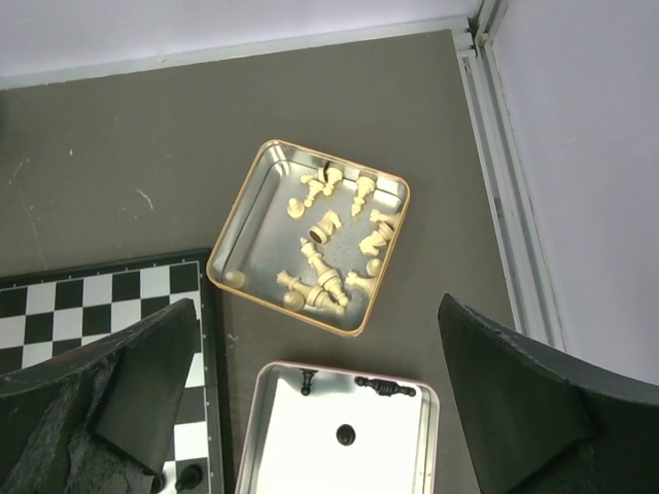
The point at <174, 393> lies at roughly 123 millimetres from the camera.
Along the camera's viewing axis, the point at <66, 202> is 534 millimetres out.
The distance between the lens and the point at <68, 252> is 515 millimetres.
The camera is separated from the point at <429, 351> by 453 millimetres.
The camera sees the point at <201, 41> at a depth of 577 millimetres.
